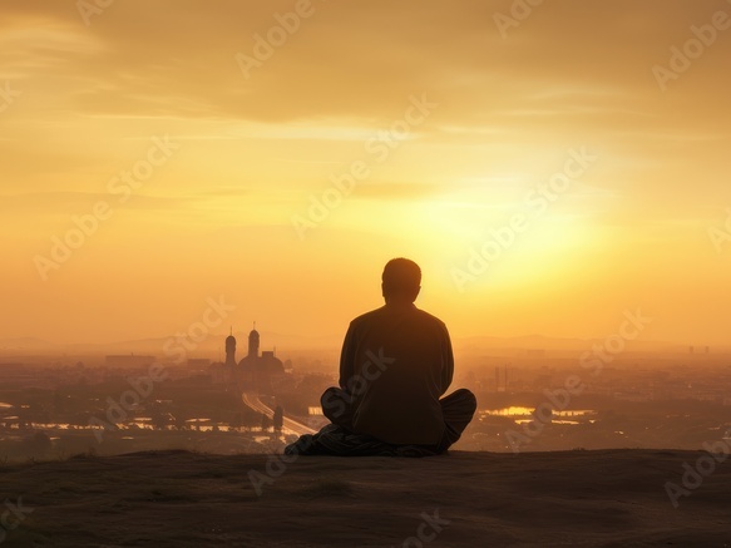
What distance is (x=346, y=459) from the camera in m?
10.4

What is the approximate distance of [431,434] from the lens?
10.9 m

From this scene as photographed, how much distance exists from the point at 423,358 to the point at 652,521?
4.03 meters

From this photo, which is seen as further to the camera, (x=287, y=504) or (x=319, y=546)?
(x=287, y=504)

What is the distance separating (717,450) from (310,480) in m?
4.44

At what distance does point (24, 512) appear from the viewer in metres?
7.34

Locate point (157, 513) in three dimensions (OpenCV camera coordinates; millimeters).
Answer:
(-1459, 1687, 7422)

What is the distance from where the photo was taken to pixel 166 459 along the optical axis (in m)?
10.6

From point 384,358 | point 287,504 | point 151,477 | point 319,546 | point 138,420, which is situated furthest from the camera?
point 138,420

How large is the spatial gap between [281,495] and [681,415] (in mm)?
68672

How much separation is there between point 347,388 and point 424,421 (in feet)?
2.95

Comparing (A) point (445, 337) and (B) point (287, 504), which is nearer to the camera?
(B) point (287, 504)

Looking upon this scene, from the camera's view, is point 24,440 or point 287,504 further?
point 24,440

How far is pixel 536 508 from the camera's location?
7626 millimetres

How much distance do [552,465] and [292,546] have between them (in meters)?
3.88

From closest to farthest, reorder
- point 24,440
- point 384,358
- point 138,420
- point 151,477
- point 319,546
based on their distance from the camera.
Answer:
point 319,546 → point 151,477 → point 384,358 → point 24,440 → point 138,420

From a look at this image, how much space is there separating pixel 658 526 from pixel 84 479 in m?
4.79

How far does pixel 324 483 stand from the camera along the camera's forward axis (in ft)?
26.4

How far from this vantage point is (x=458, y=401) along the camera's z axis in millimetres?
11355

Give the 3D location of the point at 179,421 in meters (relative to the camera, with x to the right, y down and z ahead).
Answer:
(-12.48, 10.00, 71.08)

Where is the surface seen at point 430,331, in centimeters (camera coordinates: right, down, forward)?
(70, 62, 1111)

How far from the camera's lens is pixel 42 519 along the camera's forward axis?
23.0 ft

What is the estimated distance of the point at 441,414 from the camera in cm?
1101
